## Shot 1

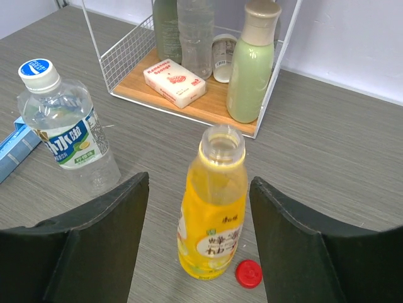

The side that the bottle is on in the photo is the left.
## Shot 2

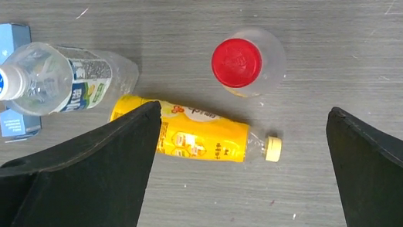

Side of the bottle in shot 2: left.
